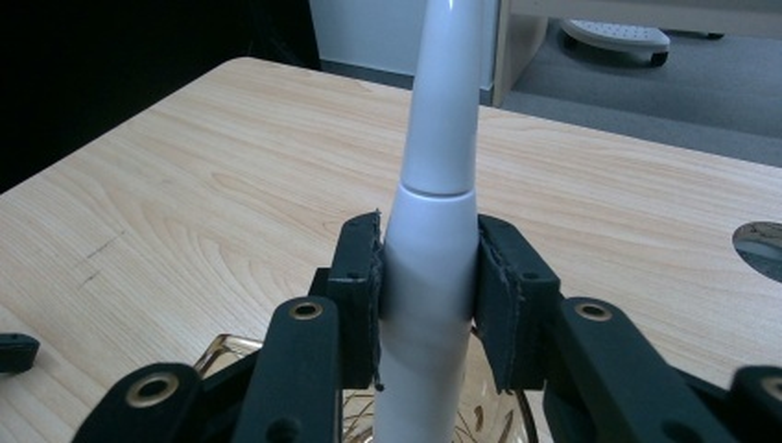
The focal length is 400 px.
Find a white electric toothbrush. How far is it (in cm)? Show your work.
Location: (432, 222)
Edges: (390, 218), (476, 224)
Span in pixels = √((476 − 390)² + (224 − 218)²) = 86 px
True span ≈ 1.9 cm
Distance = focal length × true span ÷ span in pixels = 400 × 1.9 ÷ 86 = 8.8 cm
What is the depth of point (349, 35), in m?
1.49
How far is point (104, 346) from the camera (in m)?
0.23
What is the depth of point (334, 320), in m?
0.07
